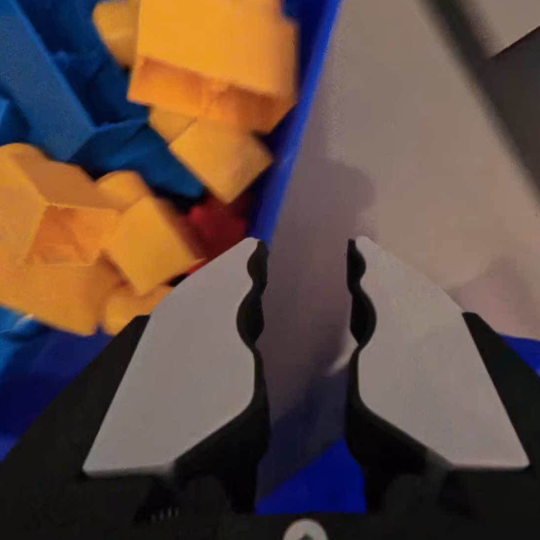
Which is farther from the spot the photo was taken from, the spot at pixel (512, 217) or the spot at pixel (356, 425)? The spot at pixel (512, 217).
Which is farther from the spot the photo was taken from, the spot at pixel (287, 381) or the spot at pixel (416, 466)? The spot at pixel (287, 381).
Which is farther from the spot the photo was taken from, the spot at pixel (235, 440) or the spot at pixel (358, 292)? The spot at pixel (358, 292).
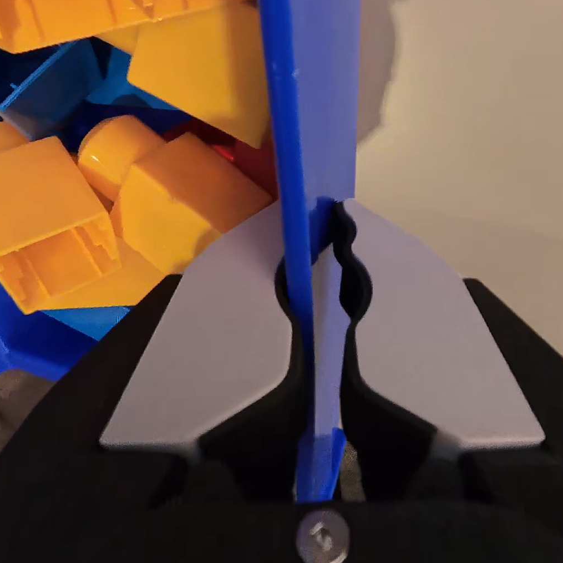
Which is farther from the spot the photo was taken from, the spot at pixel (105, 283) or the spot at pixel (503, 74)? The spot at pixel (503, 74).
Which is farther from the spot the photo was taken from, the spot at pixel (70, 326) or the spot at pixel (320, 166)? The spot at pixel (70, 326).
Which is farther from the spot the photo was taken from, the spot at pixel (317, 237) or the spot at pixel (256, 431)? The spot at pixel (317, 237).
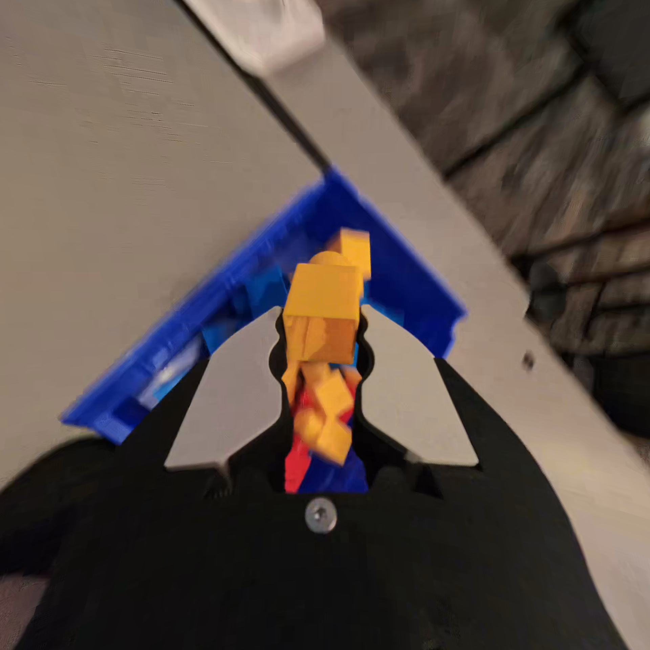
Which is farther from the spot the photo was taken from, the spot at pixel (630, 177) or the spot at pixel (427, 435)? The spot at pixel (630, 177).
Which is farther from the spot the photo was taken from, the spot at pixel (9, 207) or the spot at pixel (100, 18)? The spot at pixel (100, 18).
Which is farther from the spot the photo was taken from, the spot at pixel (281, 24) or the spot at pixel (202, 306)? The spot at pixel (281, 24).
